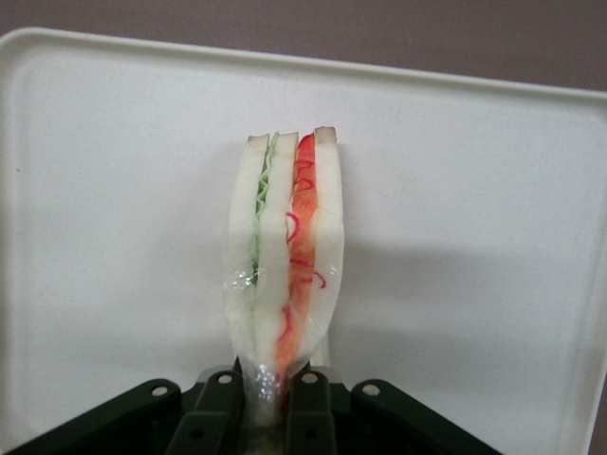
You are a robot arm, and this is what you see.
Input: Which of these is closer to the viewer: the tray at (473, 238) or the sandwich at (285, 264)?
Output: The sandwich is closest.
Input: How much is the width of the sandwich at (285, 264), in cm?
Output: Around 4 cm across.
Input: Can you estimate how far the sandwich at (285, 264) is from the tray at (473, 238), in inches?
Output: roughly 6 in
